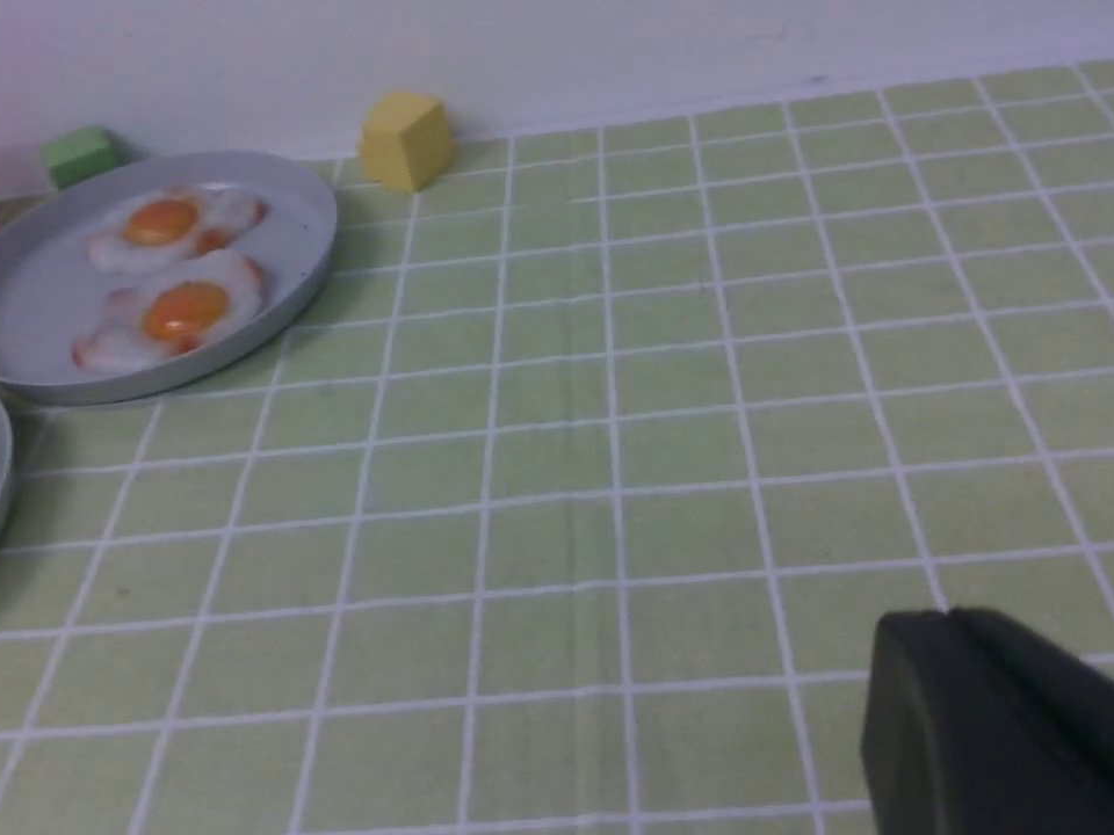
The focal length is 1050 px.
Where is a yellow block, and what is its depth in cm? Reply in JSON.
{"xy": [407, 152], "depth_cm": 52.6}
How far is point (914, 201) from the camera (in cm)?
46.9
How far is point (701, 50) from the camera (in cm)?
54.2
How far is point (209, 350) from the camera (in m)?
0.440
